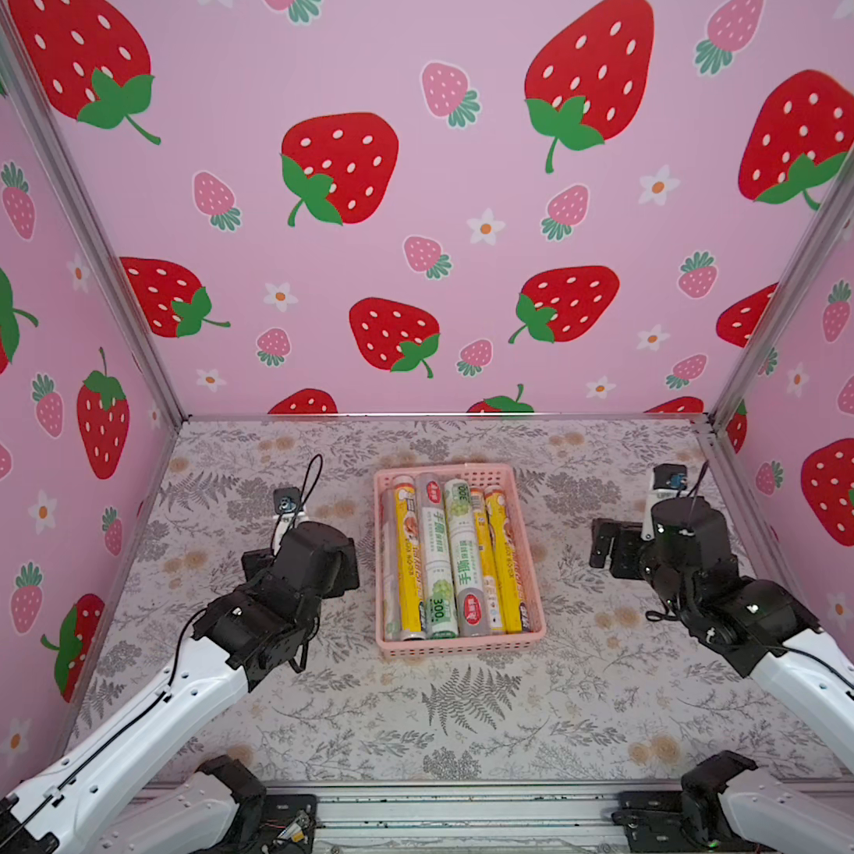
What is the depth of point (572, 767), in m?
0.805
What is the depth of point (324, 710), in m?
0.853
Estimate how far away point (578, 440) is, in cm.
120.0
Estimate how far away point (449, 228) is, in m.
0.957
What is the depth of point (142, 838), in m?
0.520
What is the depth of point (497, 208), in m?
0.935
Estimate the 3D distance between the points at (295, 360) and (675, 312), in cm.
74.6
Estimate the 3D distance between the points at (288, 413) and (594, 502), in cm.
67.8
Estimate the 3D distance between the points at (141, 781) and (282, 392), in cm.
88.6
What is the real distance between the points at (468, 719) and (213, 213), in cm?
89.6
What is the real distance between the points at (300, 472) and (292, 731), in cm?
49.7
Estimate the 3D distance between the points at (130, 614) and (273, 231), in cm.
68.5
